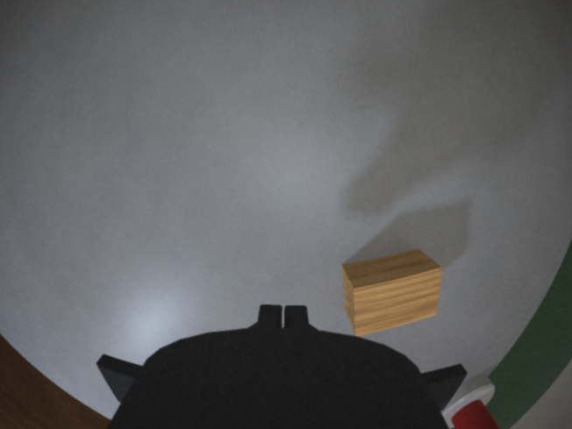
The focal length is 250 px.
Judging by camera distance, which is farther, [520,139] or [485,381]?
[485,381]

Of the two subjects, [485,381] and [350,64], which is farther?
[485,381]

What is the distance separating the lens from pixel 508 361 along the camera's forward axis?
45.44 inches

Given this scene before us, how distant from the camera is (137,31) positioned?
0.363ft

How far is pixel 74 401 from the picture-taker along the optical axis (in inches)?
10.72

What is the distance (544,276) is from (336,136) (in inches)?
10.62

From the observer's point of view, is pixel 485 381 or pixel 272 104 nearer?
pixel 272 104

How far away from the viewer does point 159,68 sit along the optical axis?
118 millimetres

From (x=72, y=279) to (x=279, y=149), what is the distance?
195 millimetres

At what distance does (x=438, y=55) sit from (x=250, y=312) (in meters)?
0.207

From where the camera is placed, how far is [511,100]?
0.122 meters

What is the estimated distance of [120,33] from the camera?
110 millimetres

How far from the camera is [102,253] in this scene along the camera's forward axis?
5.73 inches

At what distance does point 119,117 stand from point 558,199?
36.7cm

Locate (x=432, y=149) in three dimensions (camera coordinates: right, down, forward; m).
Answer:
(0.088, -0.039, 0.132)

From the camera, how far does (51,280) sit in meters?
0.152

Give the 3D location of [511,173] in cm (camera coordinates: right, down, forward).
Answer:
(16.9, -3.1, 13.5)
